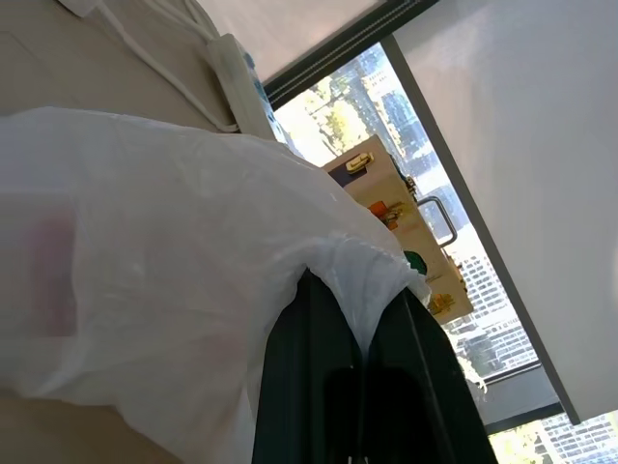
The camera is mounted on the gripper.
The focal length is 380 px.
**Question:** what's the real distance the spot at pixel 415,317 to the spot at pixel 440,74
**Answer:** ~81.5 cm

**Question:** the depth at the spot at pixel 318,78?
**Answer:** ~74.8 cm

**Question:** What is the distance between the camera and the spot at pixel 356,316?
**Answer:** ~7.0 cm

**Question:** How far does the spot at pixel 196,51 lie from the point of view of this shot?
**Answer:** ~44.4 cm

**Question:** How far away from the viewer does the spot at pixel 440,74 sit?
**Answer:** ~76.8 cm

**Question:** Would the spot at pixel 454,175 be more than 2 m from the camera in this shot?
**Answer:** Nope

